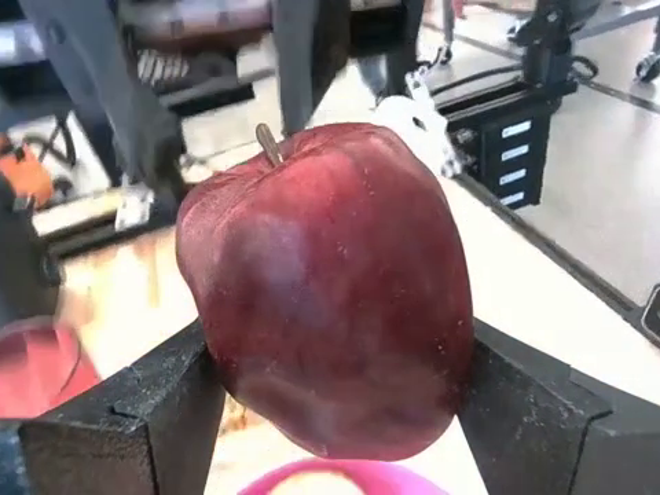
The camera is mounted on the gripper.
viewer distance to the surface at (x=28, y=402) - 26.4 centimetres
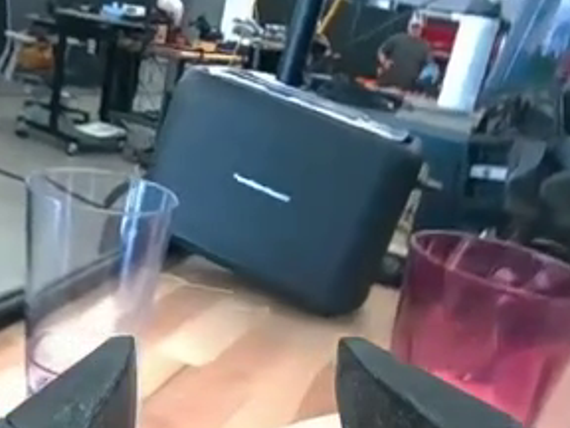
viewer distance to the surface at (x=270, y=286) - 61.5 centimetres
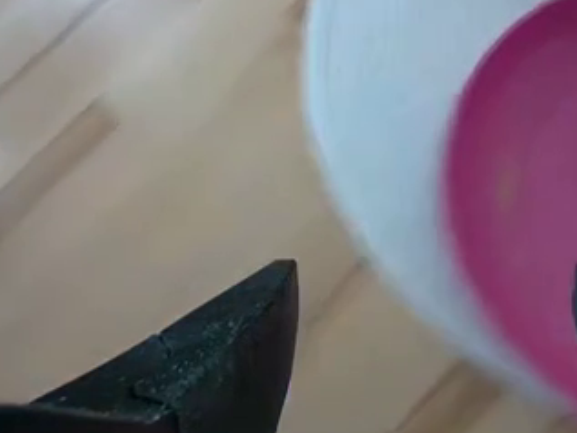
viewer distance to the surface at (x=361, y=179) - 26.7 centimetres
